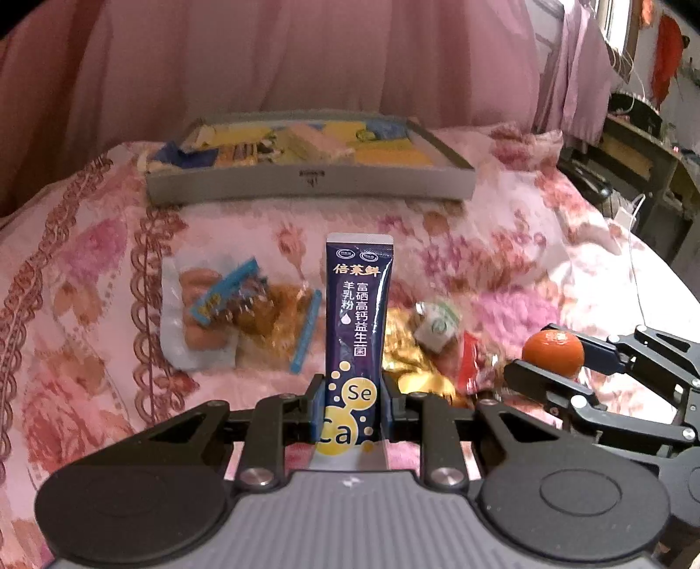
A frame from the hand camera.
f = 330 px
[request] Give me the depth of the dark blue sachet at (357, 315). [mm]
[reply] 166 mm.
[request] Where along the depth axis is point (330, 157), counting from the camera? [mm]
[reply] 325 mm.
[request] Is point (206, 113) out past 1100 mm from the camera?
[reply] No.
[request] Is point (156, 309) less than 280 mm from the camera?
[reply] Yes.
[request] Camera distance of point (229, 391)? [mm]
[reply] 209 mm.
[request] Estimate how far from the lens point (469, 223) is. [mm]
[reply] 337 mm.
